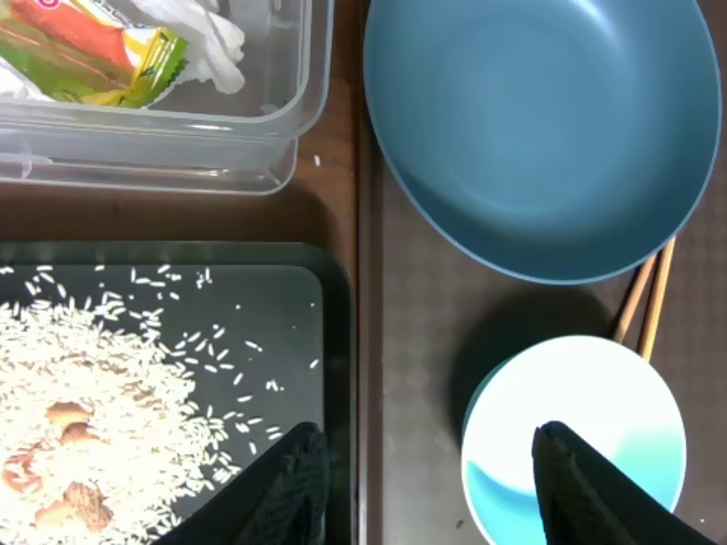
Should a planner that only sees the right half of the picture be able to grasp the tissue at pixel column 218, row 37? Answer: no
Which sideways direction, left or right, would not bring the gripper nearer to the tissue at pixel column 218, row 37 as the camera sees it? Answer: right
After a vertical flip of this frame, where would the wrapper at pixel column 82, row 44 appear: left or right? Answer: left
